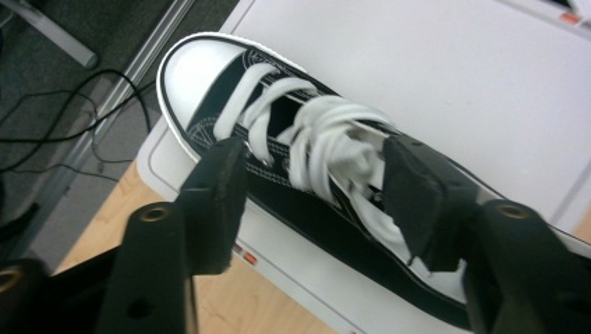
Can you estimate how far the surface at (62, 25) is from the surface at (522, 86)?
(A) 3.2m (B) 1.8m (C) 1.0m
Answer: B
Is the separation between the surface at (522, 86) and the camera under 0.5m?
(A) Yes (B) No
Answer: A
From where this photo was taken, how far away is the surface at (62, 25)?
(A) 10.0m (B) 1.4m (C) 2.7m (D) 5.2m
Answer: B
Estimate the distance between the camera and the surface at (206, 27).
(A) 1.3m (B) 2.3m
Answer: A
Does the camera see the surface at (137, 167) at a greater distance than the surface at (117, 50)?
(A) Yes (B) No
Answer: B
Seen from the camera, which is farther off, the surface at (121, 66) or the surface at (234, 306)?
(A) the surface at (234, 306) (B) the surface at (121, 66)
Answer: B
